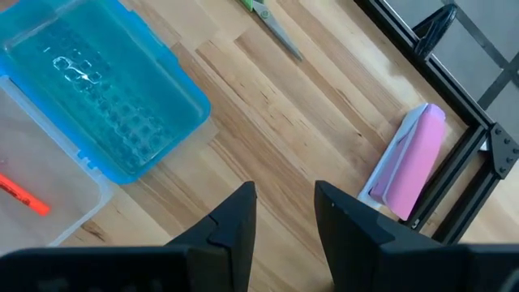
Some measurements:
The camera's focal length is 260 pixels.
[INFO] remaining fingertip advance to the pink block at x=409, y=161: 0.194m
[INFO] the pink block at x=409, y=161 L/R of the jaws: right
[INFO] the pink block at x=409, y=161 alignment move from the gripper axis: 0.163m right, 0.072m down
